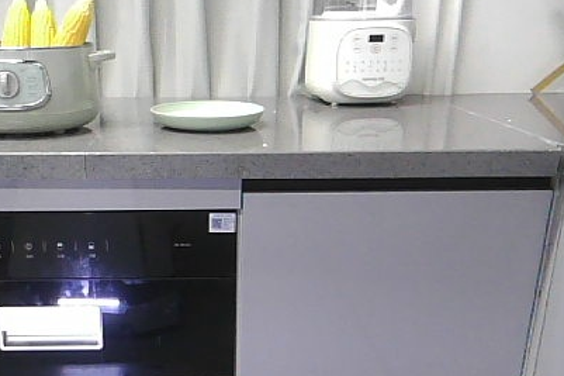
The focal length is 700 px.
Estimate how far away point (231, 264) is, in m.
1.074
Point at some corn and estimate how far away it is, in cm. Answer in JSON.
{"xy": [78, 19], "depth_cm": 111.5}
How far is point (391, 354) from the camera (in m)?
1.124
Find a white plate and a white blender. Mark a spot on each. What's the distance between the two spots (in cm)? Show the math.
White plate: pixel (238, 114), depth ≈ 113.9 cm
White blender: pixel (362, 23), depth ≈ 135.3 cm
Offset in the image plane ≈ 33.2 cm
Depth offset = 135.3 - 113.9 = 21.4 cm
Distance = √(offset in the image plane² + depth offset²) = √(33.2² + 21.4²) = 39.5 cm
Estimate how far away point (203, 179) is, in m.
1.017
